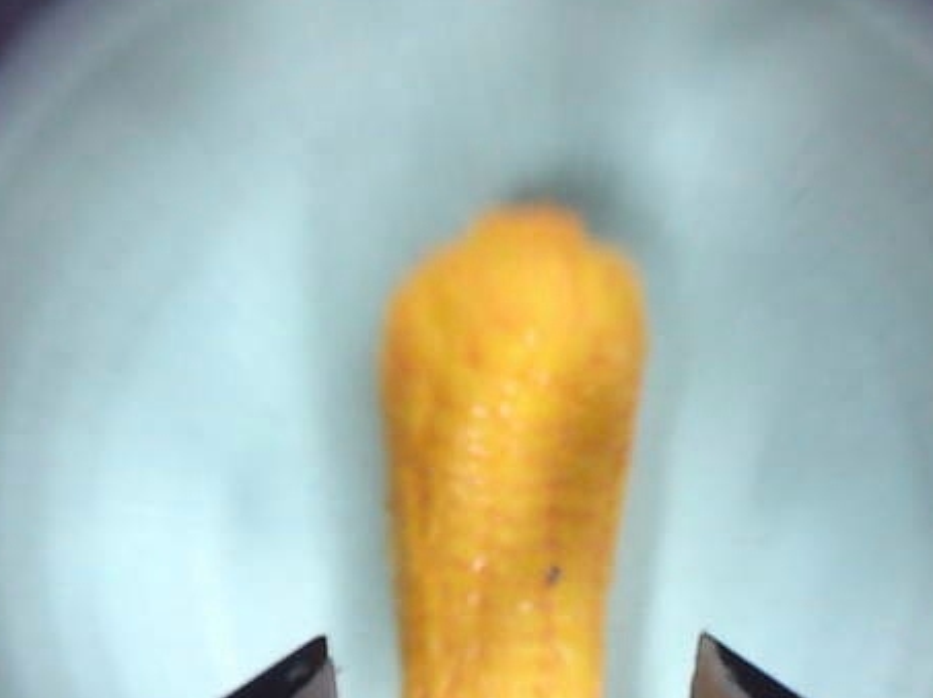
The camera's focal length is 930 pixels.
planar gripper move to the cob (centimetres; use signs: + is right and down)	-0.1, -0.5
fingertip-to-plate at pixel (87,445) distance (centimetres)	8.5
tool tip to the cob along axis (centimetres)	0.6
